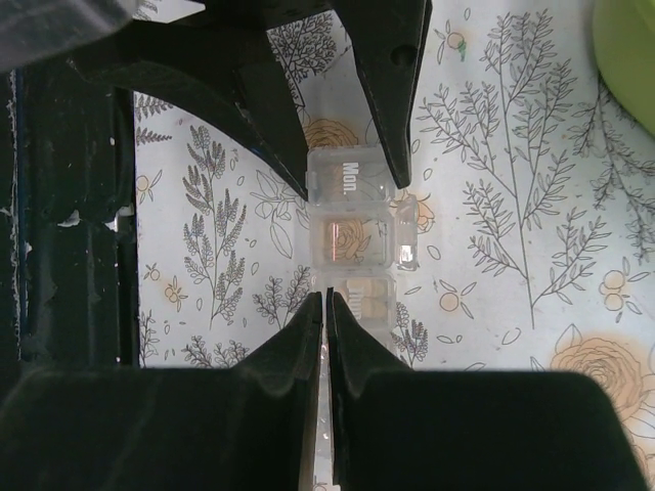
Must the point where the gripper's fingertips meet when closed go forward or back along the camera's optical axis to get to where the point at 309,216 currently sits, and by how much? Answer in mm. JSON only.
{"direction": "forward", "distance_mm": 60}

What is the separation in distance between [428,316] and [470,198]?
6.2 cm

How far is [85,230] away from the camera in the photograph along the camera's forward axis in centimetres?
23.3

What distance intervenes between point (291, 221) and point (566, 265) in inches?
5.39

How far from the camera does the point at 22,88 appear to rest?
0.239 meters

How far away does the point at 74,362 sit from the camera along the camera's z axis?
0.231 meters

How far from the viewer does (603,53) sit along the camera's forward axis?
17.4cm

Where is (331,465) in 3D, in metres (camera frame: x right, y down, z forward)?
(0.002, 0.111, 0.205)

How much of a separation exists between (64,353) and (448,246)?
22.4cm

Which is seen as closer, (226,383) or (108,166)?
(226,383)

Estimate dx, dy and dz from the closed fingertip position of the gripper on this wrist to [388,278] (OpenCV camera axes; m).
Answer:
(0.031, -0.005, 0.051)

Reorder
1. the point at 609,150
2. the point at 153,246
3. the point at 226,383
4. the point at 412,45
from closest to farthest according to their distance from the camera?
1. the point at 226,383
2. the point at 412,45
3. the point at 609,150
4. the point at 153,246

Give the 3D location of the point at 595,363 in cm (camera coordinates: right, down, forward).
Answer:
(12.6, 5.4, 18.8)

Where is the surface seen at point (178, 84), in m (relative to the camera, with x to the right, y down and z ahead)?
(-0.045, -0.050, 0.120)

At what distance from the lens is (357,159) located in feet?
0.625

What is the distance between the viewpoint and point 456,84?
201 mm

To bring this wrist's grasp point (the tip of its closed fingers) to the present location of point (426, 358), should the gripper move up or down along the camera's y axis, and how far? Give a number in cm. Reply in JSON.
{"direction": "down", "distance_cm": 3.5}

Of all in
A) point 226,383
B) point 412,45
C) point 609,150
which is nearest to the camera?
point 226,383

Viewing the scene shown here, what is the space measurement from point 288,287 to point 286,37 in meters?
0.134

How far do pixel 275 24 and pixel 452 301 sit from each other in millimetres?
148

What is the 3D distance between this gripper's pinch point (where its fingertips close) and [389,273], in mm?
62

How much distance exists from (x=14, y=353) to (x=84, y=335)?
0.044 meters

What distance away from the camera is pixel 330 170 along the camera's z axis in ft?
0.625

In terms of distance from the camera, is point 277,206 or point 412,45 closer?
point 412,45

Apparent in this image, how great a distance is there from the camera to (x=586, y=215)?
0.190 metres

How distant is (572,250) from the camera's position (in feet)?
0.626

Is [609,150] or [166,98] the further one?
[609,150]
